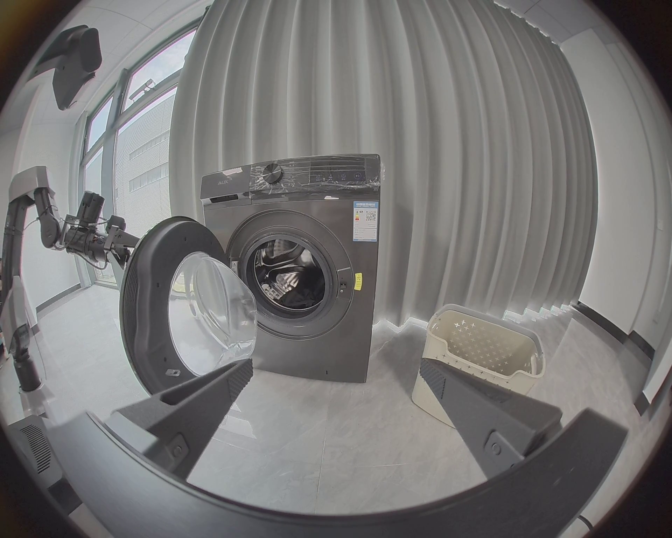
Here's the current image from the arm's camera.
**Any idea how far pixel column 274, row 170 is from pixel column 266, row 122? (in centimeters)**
62.7

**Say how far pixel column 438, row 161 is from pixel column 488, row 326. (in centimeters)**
81.9

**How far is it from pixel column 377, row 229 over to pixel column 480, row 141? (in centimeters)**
89.5

